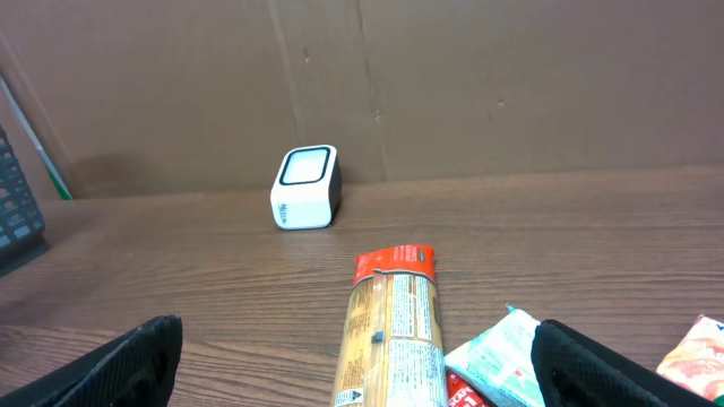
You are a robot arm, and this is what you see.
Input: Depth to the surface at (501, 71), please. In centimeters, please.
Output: Somewhere near 52.8 cm.
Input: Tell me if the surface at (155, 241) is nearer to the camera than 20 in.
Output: No.
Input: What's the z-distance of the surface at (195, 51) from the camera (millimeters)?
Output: I'd say 651 mm.
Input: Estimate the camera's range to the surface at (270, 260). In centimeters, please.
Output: The surface at (270, 260) sits about 48.5 cm away.
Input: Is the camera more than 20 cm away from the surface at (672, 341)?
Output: Yes.
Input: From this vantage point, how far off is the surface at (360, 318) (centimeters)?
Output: Roughly 31.7 cm.
